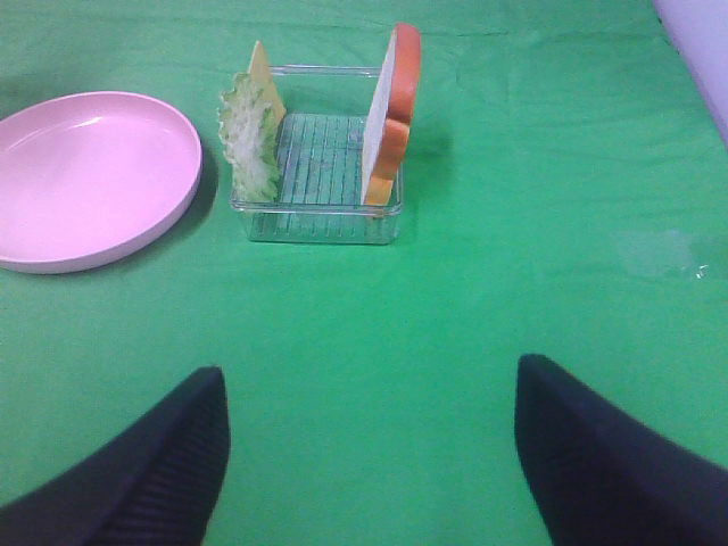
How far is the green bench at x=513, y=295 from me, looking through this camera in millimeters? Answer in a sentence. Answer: The depth of the green bench at x=513, y=295 is 433 mm.
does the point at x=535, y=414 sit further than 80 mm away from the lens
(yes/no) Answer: yes
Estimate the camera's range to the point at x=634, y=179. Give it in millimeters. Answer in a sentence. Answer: The distance between the lens and the point at x=634, y=179 is 518 mm.
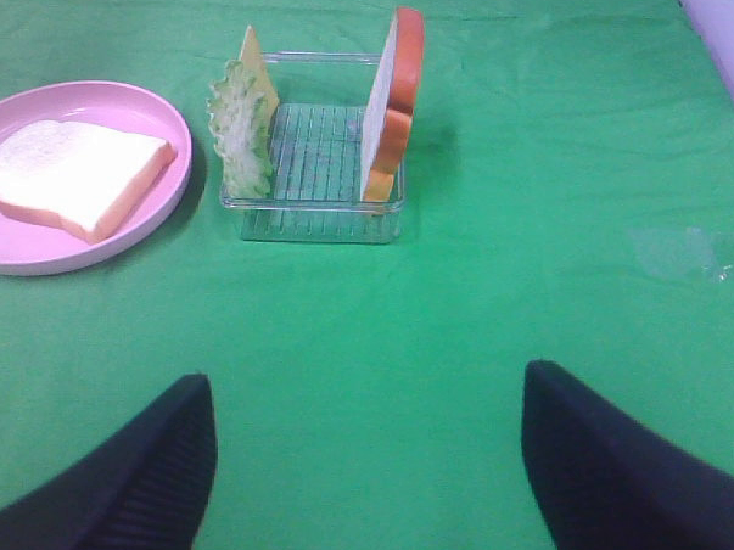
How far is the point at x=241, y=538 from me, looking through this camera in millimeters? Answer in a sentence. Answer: The depth of the point at x=241, y=538 is 334 mm.
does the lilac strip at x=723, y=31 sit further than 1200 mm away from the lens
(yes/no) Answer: no
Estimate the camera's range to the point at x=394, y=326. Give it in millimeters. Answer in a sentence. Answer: The distance between the lens and the point at x=394, y=326 is 418 mm.
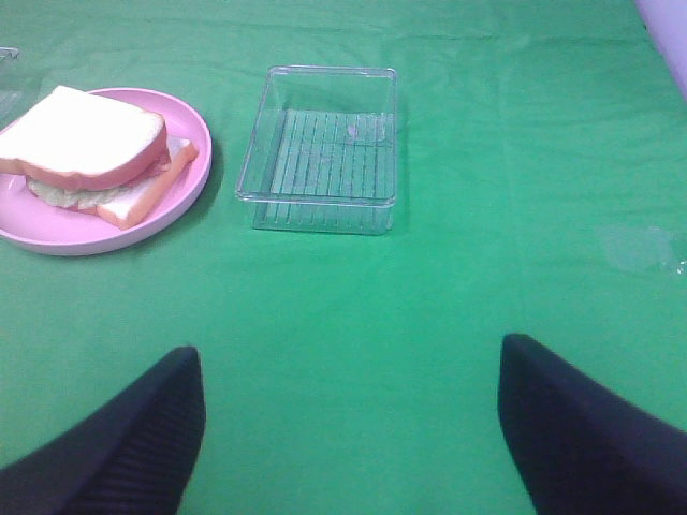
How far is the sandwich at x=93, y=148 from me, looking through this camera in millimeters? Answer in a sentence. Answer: The depth of the sandwich at x=93, y=148 is 462 mm.
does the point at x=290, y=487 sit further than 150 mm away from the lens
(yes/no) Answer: yes
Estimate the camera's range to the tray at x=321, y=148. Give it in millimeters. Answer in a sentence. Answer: The distance between the lens and the tray at x=321, y=148 is 538 mm.
